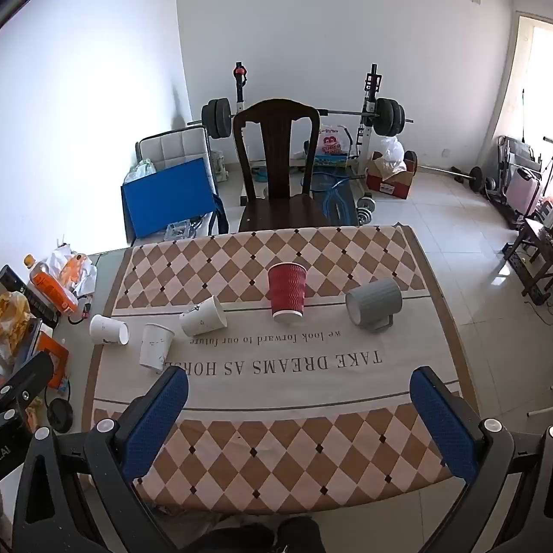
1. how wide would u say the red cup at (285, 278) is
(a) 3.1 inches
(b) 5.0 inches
a
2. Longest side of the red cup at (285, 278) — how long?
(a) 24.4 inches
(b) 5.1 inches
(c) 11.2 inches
b
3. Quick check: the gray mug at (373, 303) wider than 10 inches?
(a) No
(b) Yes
a
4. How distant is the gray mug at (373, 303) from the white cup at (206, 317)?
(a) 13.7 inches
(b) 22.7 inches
a
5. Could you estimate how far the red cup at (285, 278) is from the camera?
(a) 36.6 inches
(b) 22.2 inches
b
